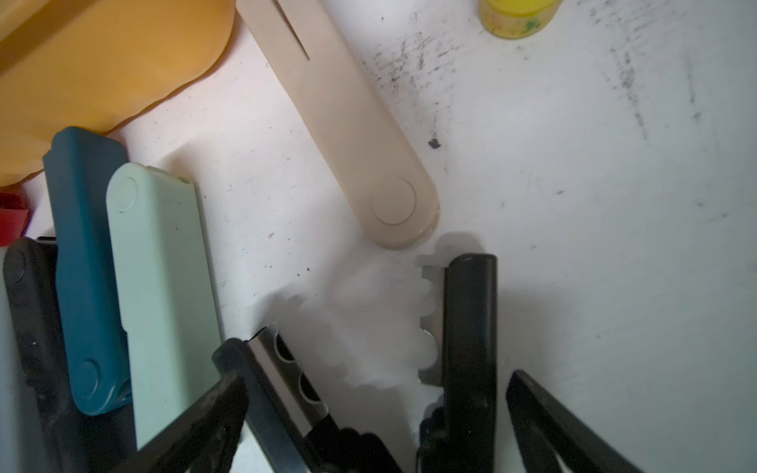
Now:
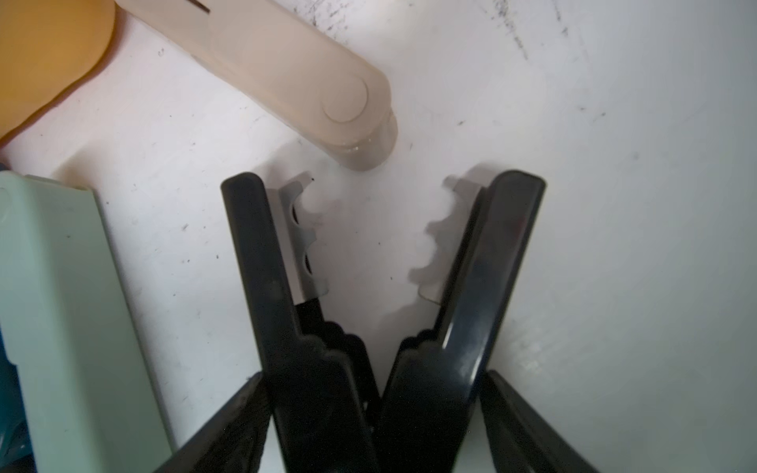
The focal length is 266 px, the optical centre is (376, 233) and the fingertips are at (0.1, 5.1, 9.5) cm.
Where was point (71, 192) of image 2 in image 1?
[180, 186]
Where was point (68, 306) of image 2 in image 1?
[174, 292]
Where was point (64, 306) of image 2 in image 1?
[171, 292]
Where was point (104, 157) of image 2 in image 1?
[207, 154]
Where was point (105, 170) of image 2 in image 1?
[206, 167]
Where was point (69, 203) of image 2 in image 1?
[179, 197]
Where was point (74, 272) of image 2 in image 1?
[179, 261]
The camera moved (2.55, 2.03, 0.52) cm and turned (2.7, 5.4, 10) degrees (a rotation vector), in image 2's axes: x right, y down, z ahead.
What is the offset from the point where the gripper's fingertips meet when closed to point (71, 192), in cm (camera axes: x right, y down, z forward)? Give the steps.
Match in image 1: (180, 186)
Lens distortion: small
Without the rotation = (180, 186) rotated by (-2.7, -5.4, -10) degrees = (135, 235)
Shift in x = 135 − 71 = 64 px
Pixels from centre = 135 − 376 = -241 px
Depth = (focal length × move right − pixels from centre × move ahead) / shift = (266 × 2.55 − (-241) × 0.52) / 64 = (678.3 − (-125.32)) / 64 = 803.62 / 64 = 12.6 cm
Right of the camera = (x − centre x) × depth / focal length = (71 − 376) × 12.6 / 266 = -14.4 cm
Down from the camera = (y − centre y) × depth / focal length = (192 − 233) × 12.6 / 266 = -1.9 cm
From the fingertips = (right, down, depth) − fingertips = (-14.4, -1.9, 12.6) − (0.1, 5.1, 9.5) = (-14.5, -7.0, 3.1) cm
Between the fingers? no
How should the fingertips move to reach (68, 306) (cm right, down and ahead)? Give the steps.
Match in image 1: (174, 292)
Lens distortion: small
Without the rotation = (174, 292) rotated by (-2.7, -5.4, -10) degrees = (144, 351)
Shift in x = 144 − 68 = 76 px
Pixels from centre = 144 − 376 = -232 px
Depth = (focal length × move right − pixels from centre × move ahead) / shift = (266 × 2.55 − (-232) × 0.52) / 76 = (678.3 − (-120.64)) / 76 = 798.94 / 76 = 10.5 cm
Right of the camera ≈ -12.2 cm
Down from the camera ≈ 2.7 cm
From the fingertips = (right, down, depth) − fingertips = (-12.2, 2.7, 10.5) − (0.1, 5.1, 9.5) = (-12.3, -2.4, 1.0) cm
Between the fingers? no
